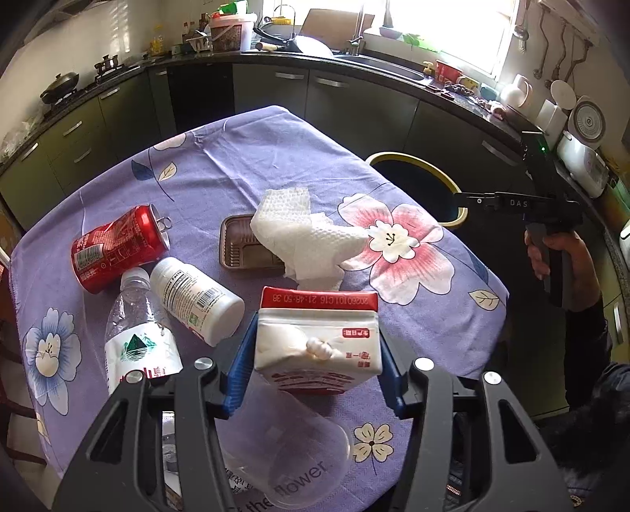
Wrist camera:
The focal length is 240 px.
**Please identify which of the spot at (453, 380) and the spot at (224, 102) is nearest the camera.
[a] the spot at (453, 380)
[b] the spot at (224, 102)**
a

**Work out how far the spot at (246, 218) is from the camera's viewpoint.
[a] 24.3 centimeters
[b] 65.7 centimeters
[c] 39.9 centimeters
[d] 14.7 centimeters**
a

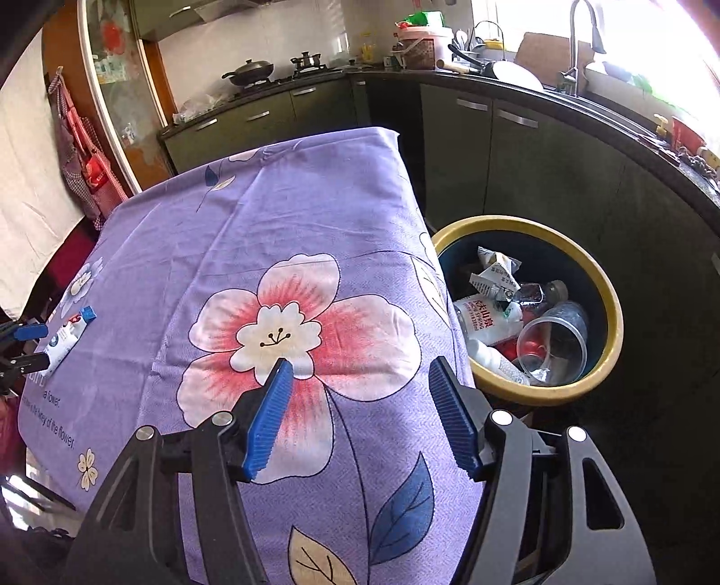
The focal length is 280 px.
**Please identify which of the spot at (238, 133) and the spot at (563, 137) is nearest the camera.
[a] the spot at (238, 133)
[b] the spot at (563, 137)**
b

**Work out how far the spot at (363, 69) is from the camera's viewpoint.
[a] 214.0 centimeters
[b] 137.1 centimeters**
b

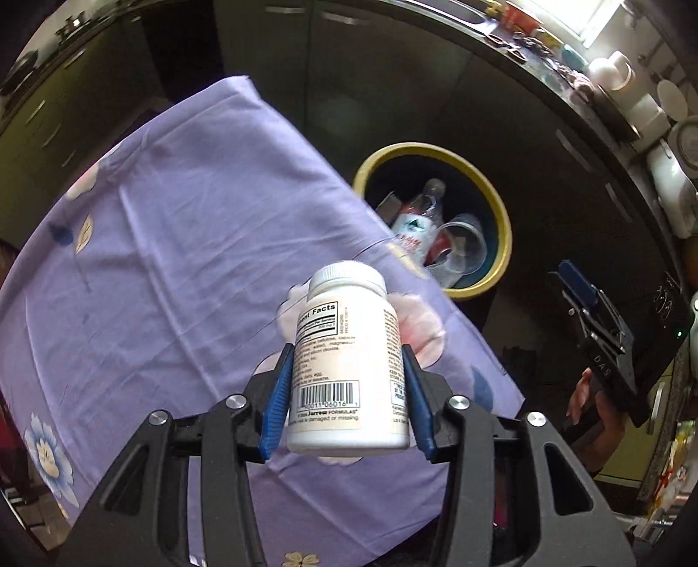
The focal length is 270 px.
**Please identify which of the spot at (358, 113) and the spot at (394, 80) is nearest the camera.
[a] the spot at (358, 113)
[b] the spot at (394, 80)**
b

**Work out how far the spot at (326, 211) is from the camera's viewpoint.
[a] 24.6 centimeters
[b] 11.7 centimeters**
a

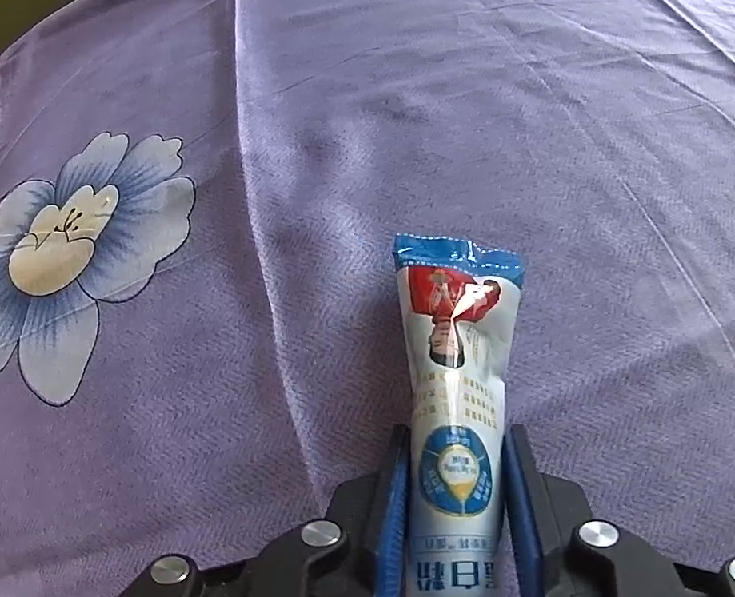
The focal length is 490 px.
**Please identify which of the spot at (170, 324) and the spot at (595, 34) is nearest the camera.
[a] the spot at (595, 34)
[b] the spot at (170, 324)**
b

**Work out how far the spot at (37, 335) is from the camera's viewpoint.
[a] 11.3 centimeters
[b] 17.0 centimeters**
b

